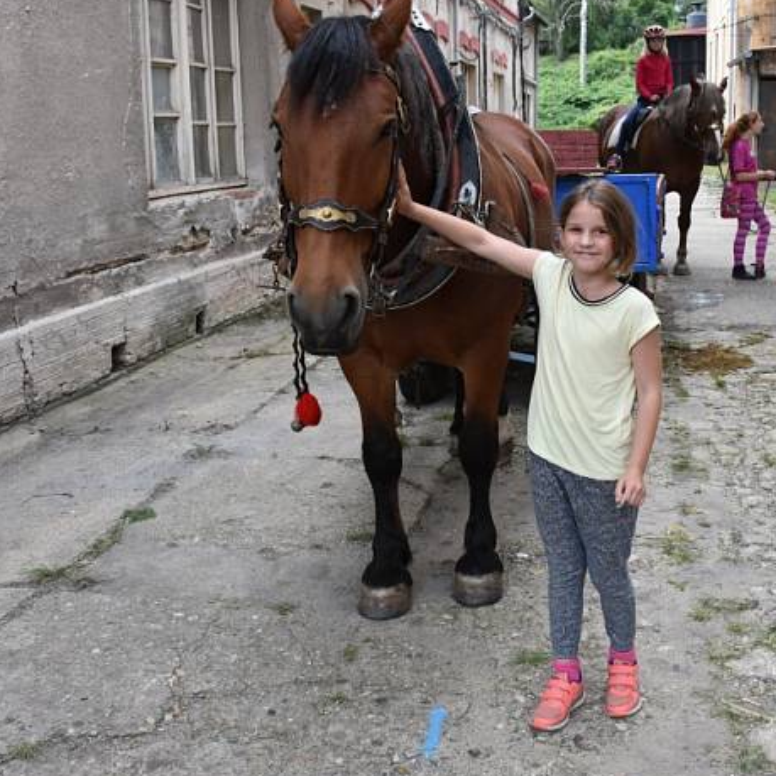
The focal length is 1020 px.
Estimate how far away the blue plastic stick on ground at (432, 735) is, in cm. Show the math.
Opposite edges: (440, 706), (428, 758)
Physical span: about 14.0 cm
Apparent span = sqrt((440 - 428)^2 + (758 - 706)^2) = 53 px
Depth = focal length * physical span / apparent span = 1020 * 14.0 / 53 = 269.4 cm
